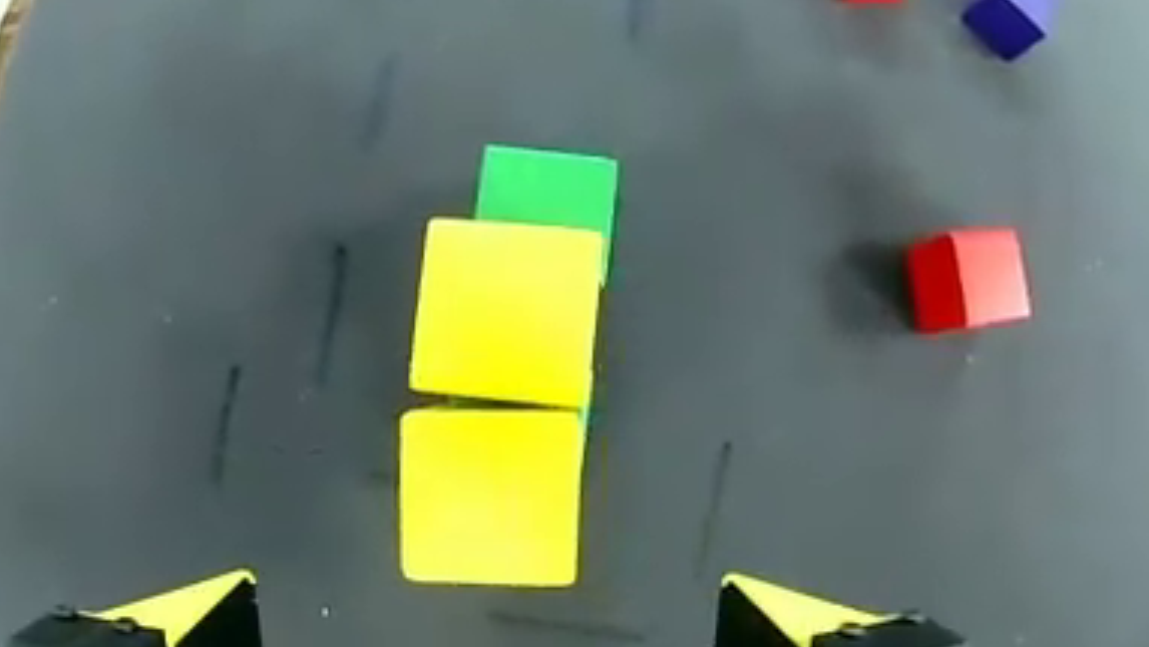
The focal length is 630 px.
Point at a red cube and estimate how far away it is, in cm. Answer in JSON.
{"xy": [970, 272], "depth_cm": 15.1}
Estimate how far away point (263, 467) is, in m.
0.201
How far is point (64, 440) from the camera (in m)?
0.211
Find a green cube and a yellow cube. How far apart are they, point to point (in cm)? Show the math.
Green cube: at (527, 188), depth ~ 13.7 cm
Yellow cube: at (506, 293), depth ~ 10.7 cm
Gap across the image ~ 2.7 cm
Depth gap = 13.7 - 10.7 = 3.0 cm
Distance = sqrt(gap across the image**2 + depth gap**2) = sqrt(2.7**2 + 3.0**2) = 4.0 cm
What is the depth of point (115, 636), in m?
0.068
